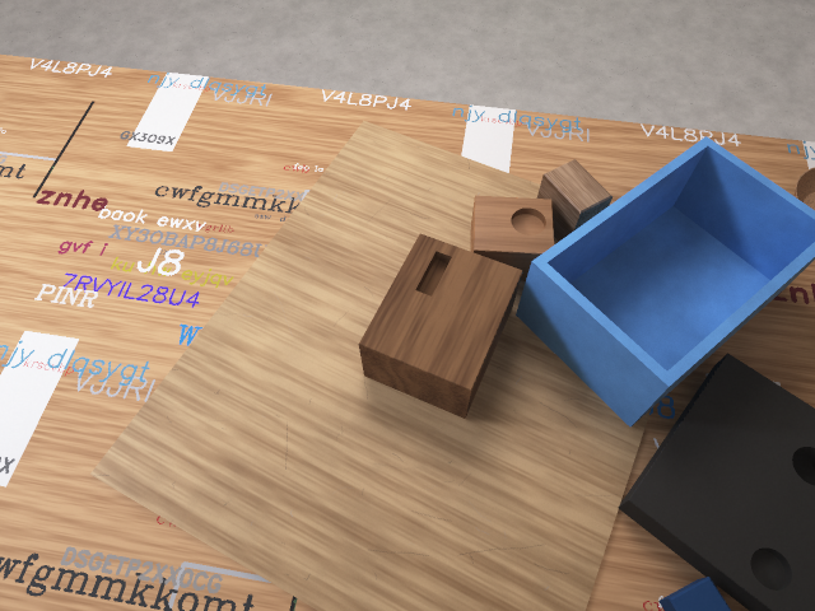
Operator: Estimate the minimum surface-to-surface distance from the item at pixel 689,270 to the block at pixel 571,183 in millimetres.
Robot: 14
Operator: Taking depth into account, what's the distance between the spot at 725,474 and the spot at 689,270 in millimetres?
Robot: 179
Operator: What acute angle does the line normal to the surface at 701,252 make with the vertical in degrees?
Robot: 0
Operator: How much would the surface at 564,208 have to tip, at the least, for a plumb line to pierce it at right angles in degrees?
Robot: 89
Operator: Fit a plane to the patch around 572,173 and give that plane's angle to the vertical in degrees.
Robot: 90
